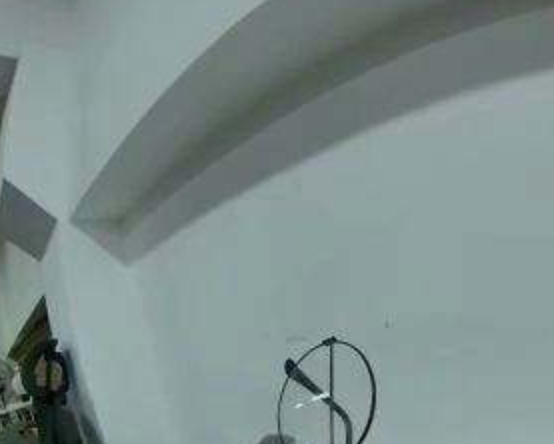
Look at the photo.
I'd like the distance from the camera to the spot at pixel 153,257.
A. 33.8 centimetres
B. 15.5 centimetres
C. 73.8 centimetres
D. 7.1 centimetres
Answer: C. 73.8 centimetres
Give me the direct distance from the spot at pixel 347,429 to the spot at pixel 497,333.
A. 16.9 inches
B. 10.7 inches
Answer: B. 10.7 inches
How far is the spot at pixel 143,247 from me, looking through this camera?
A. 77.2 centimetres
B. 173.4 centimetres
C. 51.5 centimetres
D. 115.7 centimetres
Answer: A. 77.2 centimetres
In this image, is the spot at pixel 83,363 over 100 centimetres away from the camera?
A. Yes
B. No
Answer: B. No
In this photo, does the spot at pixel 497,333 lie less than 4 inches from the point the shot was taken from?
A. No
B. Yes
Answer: A. No
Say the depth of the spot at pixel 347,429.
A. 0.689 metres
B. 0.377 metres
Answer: B. 0.377 metres
